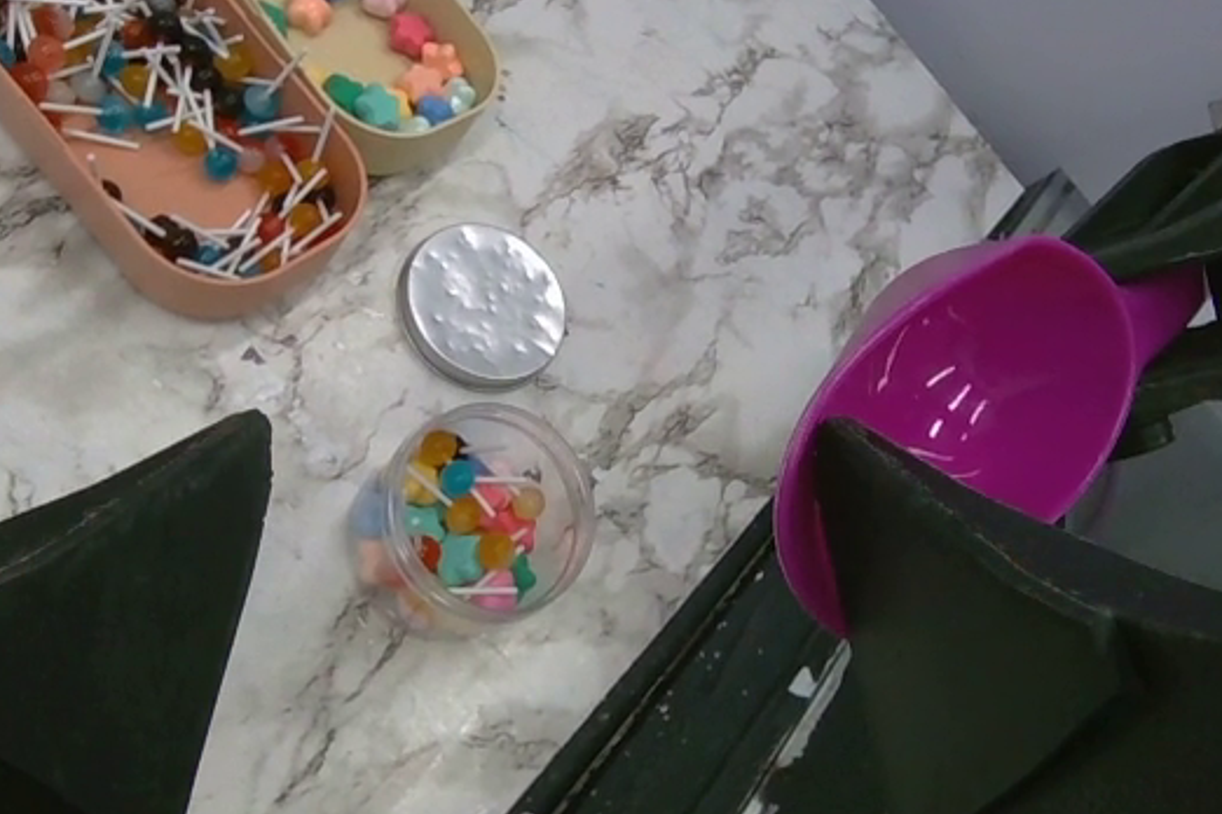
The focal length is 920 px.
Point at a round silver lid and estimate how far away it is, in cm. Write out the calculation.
Position in the image: (476, 293)
Edges: (420, 244), (542, 366)
Span in the image = √((542 - 420)² + (366 - 244)²) = 173 px
Actual span ≈ 8.2 cm
Depth = focal length × actual span / span in the image = 920 × 8.2 / 173 = 43.6 cm
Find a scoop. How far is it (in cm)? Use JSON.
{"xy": [998, 359], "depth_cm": 20.0}
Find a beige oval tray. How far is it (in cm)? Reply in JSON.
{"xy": [352, 47], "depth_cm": 46.5}
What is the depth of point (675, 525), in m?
0.452
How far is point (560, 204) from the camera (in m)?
0.500
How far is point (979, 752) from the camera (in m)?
0.088
